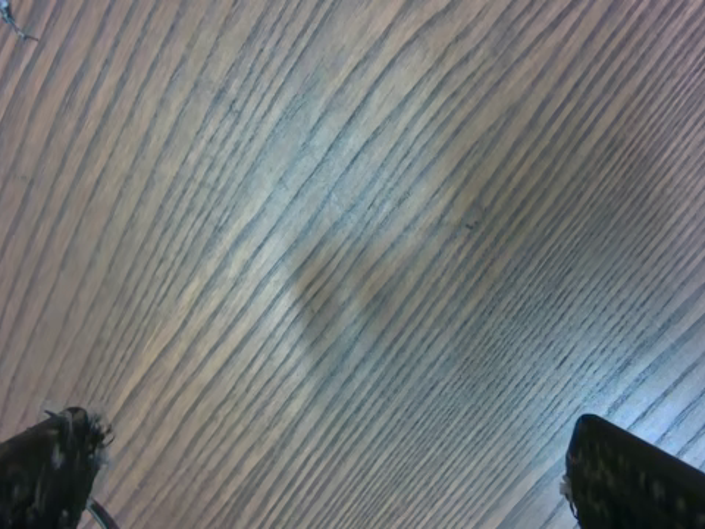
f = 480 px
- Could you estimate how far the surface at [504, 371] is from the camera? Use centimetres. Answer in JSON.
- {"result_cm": 19.4}
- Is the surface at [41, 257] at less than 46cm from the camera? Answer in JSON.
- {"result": true}
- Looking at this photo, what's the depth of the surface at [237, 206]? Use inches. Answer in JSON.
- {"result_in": 7.8}
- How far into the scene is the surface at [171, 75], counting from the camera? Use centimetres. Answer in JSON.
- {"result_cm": 19.4}
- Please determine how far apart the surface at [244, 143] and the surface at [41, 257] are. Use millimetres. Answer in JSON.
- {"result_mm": 113}
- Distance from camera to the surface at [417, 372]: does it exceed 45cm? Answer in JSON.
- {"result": false}
